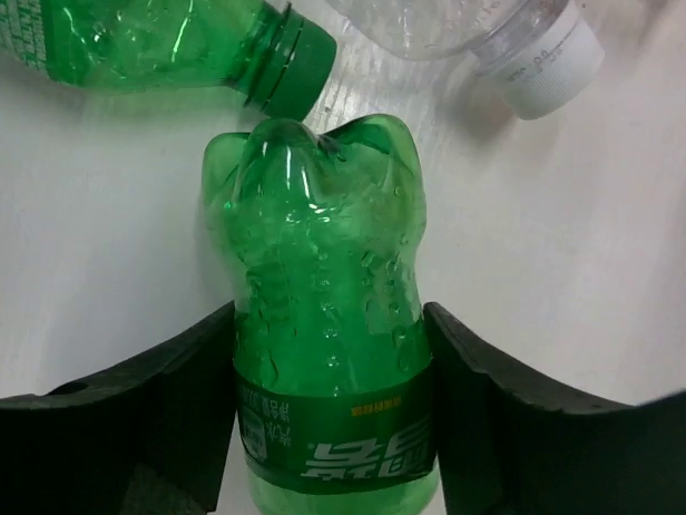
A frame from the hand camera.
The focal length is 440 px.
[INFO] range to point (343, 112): 15.0 cm
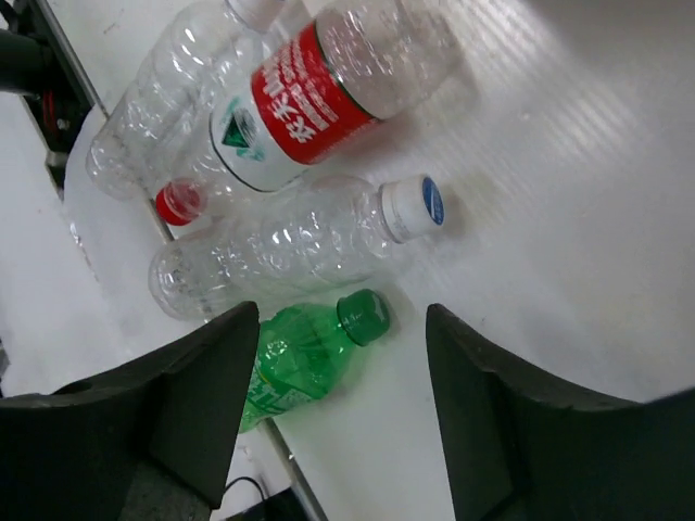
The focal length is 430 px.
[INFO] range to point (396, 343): 26.6 cm
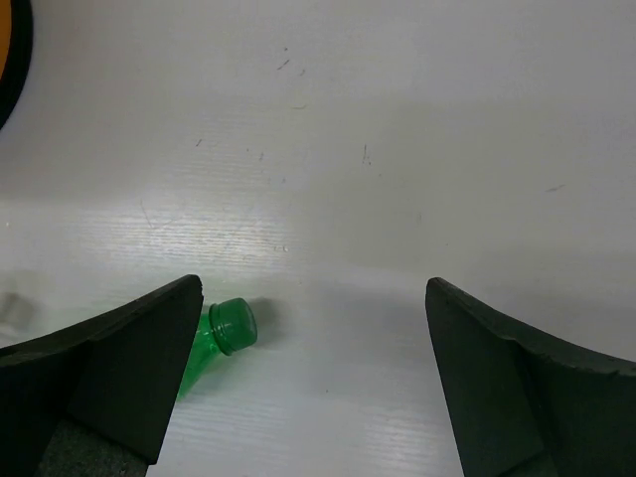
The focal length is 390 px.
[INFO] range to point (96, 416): 8.4 cm
